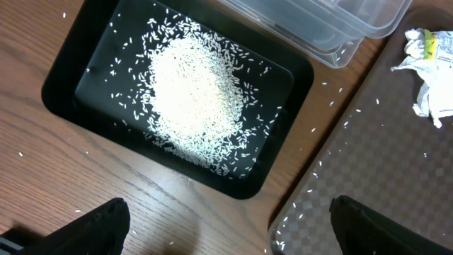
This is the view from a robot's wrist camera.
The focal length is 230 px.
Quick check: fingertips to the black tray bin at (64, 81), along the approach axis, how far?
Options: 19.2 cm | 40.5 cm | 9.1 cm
19.2 cm
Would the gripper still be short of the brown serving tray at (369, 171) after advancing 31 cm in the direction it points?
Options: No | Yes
No
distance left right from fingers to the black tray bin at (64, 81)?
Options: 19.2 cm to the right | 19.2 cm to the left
19.2 cm to the left
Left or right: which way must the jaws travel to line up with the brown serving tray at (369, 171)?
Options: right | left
right
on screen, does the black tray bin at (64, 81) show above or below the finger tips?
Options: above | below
above
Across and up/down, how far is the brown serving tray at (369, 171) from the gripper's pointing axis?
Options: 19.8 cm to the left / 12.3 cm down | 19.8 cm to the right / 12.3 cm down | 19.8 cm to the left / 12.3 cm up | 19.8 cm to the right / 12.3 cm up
19.8 cm to the right / 12.3 cm down
